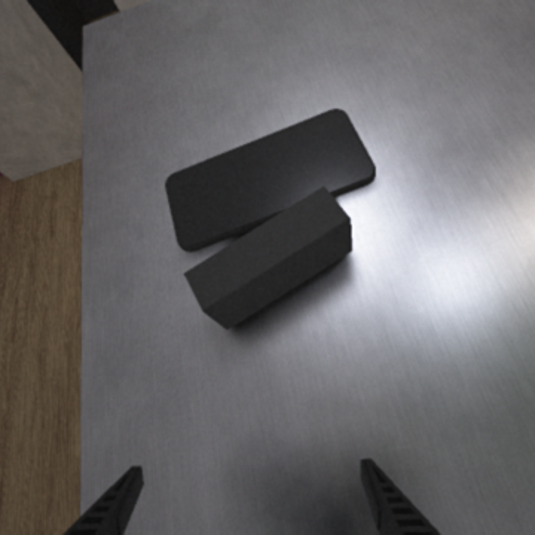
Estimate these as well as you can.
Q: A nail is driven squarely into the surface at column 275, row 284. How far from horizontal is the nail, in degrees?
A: 0
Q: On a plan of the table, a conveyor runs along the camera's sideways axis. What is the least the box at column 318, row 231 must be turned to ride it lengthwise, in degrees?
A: 30
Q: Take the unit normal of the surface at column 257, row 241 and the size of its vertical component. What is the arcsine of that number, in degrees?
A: 90
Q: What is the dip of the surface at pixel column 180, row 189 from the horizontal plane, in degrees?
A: 0
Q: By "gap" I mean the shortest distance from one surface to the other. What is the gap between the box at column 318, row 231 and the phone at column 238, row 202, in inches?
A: 0.6
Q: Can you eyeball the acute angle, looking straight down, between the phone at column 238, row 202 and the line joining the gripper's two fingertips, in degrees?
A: 15
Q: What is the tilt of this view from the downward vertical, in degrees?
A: 26
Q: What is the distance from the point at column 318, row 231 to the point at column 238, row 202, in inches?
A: 3.5
